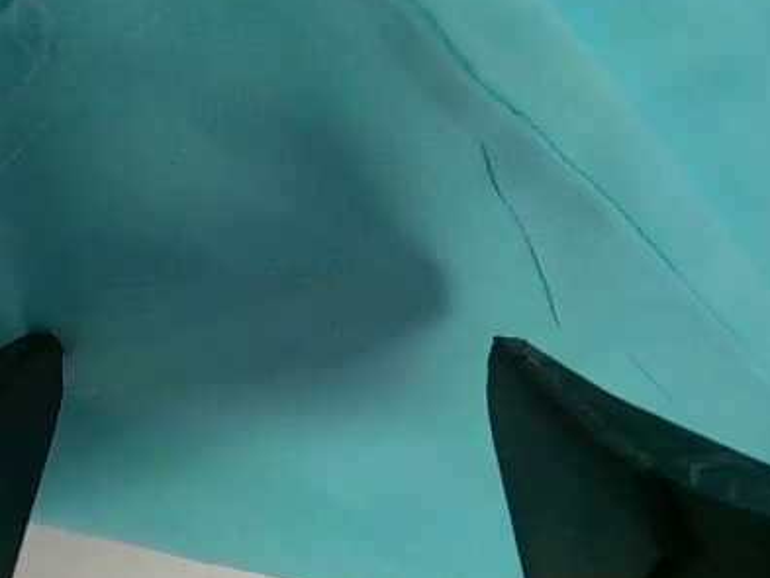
> Lateral shift needed to align the end effector with the teal cloth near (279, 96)? Give it in mm. Reply in plain English.
The horizontal offset in the image from the tool tip to the teal cloth is 2 millimeters to the right.
> Quick check: fingertips to the teal cloth, along the approach axis, how far? Give it in mm. Reply in plain English.
To be level with the teal cloth, the gripper must still advance 20 millimeters.
